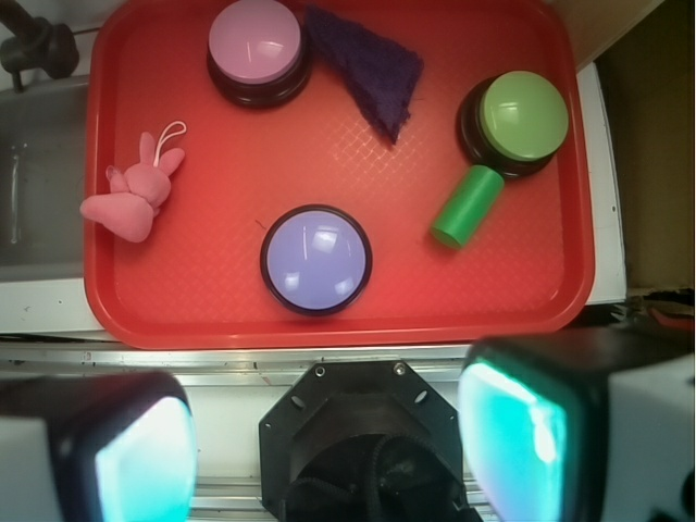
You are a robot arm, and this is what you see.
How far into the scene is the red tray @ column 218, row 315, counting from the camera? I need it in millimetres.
Depth: 319mm.

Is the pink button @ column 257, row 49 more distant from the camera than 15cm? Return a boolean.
true

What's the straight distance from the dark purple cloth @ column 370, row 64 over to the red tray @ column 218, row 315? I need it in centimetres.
Roughly 26.3cm in a straight line.

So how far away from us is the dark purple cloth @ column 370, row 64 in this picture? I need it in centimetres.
Roughly 31.5cm from the viewpoint.

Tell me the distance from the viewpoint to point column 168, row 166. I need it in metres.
Point column 168, row 166 sits about 0.318m away.

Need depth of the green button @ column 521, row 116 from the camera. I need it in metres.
It's 0.285m away.

